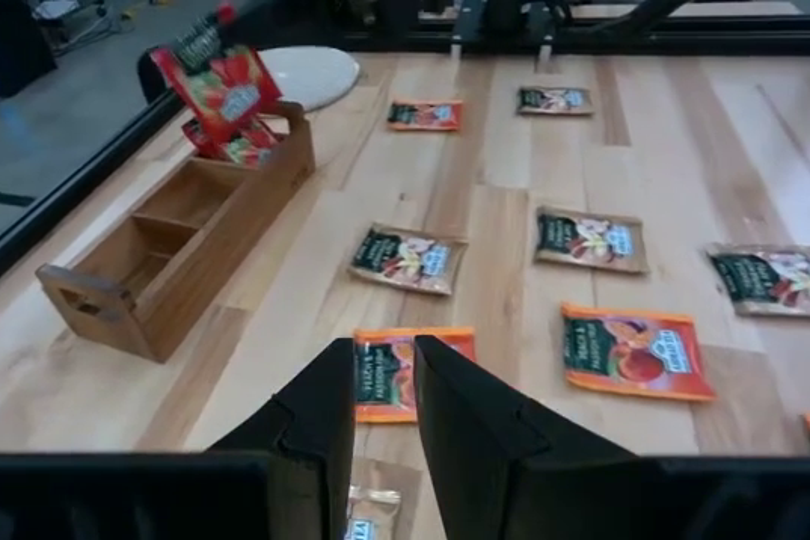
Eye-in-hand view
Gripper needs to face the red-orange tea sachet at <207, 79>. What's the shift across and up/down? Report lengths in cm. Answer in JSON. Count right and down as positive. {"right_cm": -11.0, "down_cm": -6.9}
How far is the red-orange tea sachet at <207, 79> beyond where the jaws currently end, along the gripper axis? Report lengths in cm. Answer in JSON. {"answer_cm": 28.6}
